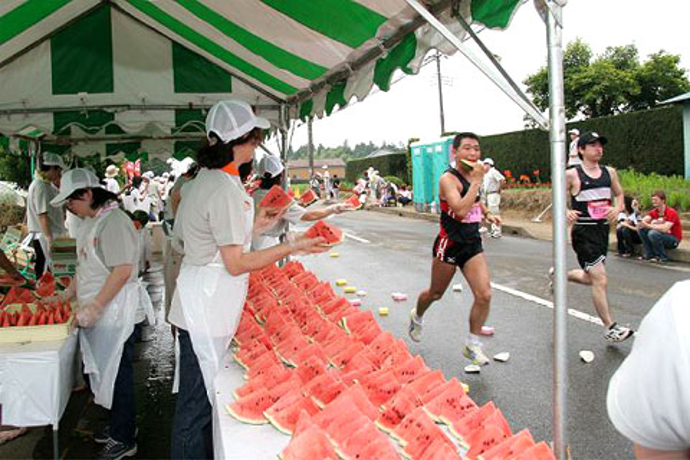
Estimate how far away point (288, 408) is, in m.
2.34
